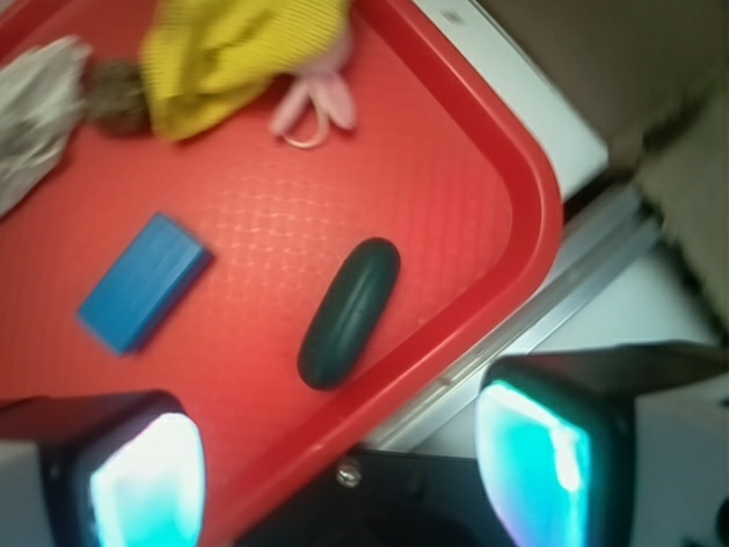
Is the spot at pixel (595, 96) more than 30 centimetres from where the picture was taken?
no
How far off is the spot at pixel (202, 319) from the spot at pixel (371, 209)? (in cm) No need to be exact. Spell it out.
ten centimetres
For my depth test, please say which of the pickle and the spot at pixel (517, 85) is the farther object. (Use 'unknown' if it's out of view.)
the spot at pixel (517, 85)
